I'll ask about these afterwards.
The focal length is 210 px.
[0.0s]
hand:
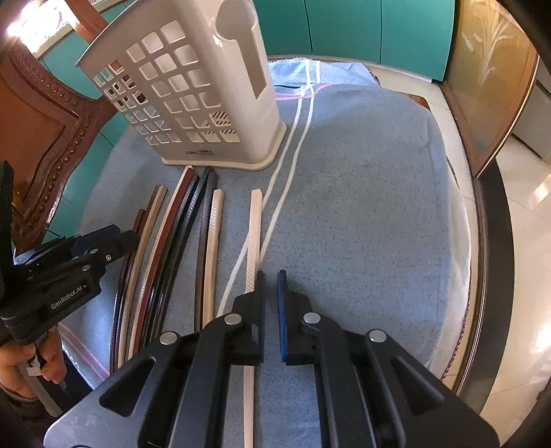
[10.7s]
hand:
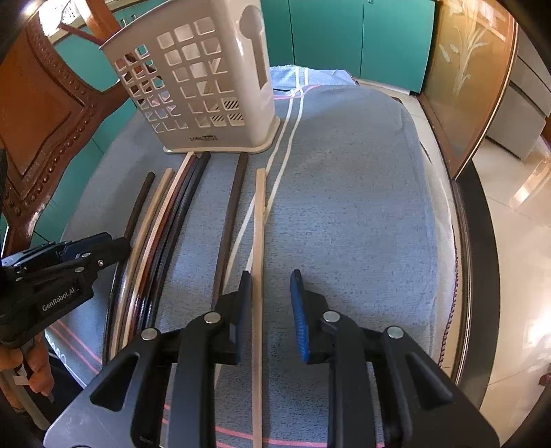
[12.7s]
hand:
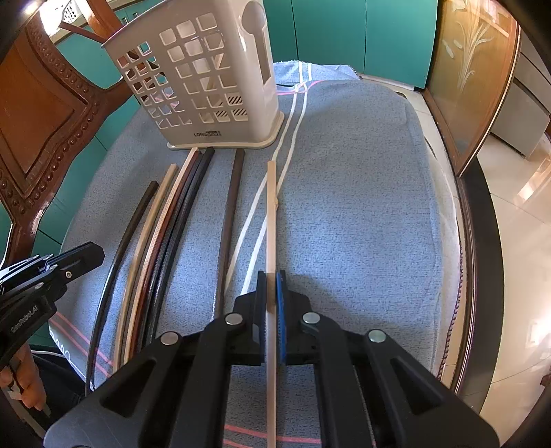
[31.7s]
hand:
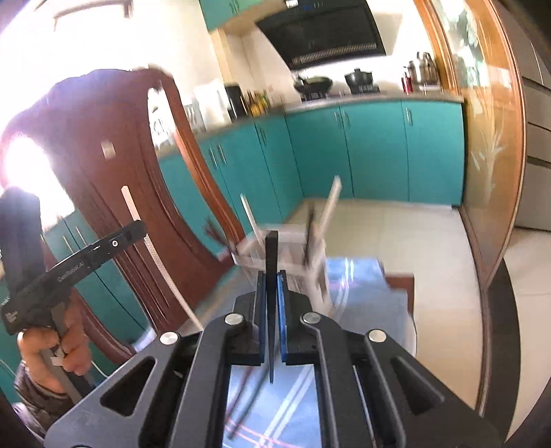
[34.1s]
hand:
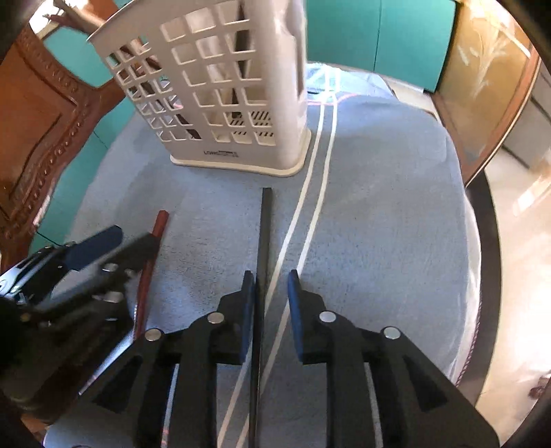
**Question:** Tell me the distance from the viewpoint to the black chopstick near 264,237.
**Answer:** 13.4cm

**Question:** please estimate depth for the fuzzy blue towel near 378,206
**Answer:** 12.7cm

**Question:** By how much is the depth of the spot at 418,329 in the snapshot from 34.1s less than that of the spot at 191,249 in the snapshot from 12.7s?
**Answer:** 5.2cm

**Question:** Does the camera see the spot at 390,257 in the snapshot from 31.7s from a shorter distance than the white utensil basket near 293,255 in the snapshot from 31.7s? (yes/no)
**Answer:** no

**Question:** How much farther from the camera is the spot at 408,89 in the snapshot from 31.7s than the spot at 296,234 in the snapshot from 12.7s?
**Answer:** 103.1cm

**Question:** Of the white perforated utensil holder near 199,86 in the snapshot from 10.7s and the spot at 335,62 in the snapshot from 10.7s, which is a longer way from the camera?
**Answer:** the spot at 335,62 in the snapshot from 10.7s

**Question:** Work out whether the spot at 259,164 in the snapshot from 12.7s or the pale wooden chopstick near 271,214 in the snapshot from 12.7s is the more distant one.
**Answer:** the spot at 259,164 in the snapshot from 12.7s

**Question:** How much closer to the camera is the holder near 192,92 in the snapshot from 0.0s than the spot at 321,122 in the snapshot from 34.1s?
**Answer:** 5.4cm

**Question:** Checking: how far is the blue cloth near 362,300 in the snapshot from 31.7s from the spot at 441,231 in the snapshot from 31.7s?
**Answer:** 109.9cm

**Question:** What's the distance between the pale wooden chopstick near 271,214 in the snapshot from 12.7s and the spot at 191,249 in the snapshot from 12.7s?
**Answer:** 6.3cm

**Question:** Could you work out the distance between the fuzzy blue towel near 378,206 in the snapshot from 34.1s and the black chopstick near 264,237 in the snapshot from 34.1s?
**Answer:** 7.8cm

